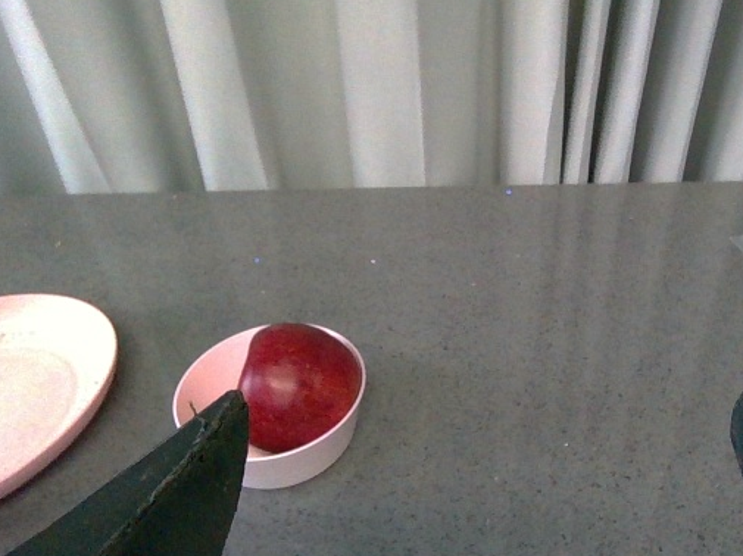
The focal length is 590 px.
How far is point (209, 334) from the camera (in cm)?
49.3
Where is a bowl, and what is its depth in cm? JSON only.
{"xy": [214, 372], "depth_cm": 41.3}
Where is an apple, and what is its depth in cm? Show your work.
Pixel: (302, 378)
Opposite edges: (287, 324), (313, 439)
Size in pixels = √((313 − 287)² + (439 − 324)²) = 118 px
Real size ≈ 7.3 cm
Depth = focal length × real size / size in pixels = 590 × 7.3 / 118 = 36.5 cm
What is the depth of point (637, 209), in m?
0.69
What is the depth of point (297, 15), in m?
0.64
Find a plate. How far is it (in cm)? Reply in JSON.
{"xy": [44, 349], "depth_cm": 47.1}
